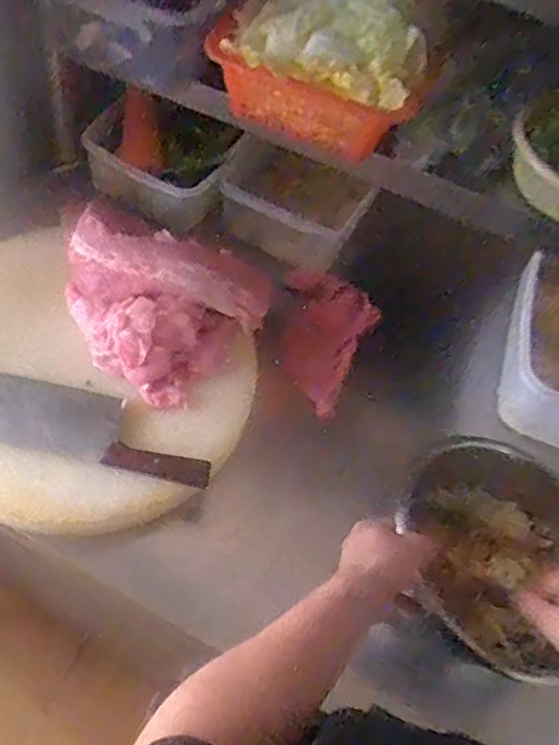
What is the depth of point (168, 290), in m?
0.763
